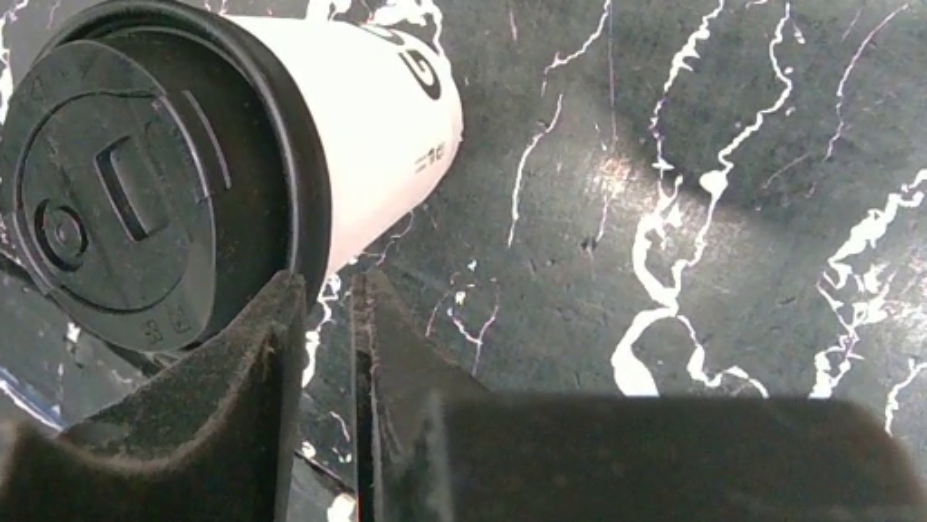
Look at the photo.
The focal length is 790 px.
Measured sideways from the fingers, the position of the black lid at pixel (162,156) is three centimetres left.
